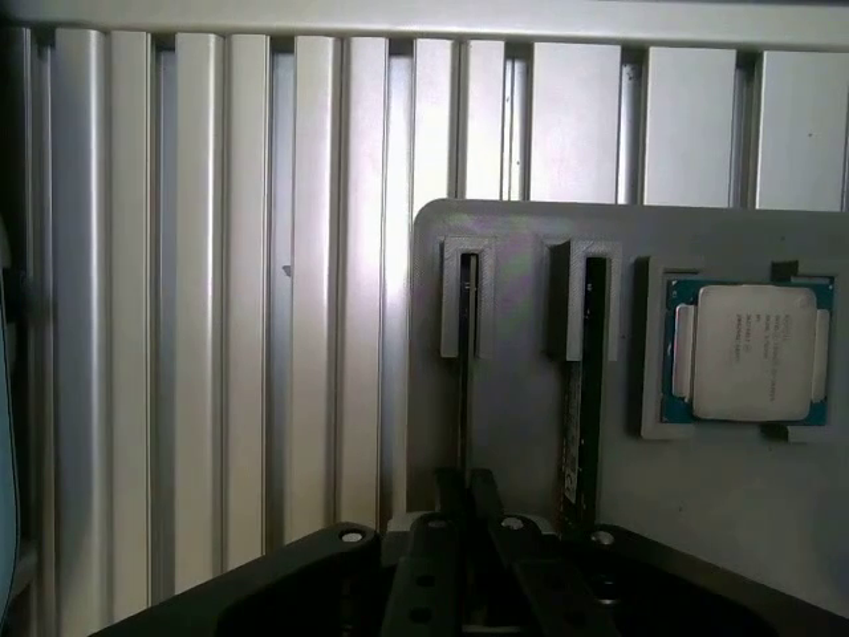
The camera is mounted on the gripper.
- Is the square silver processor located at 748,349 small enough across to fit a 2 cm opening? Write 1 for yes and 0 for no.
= 0
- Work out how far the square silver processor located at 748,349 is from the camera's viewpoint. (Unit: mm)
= 160
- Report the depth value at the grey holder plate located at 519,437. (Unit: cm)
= 17.4
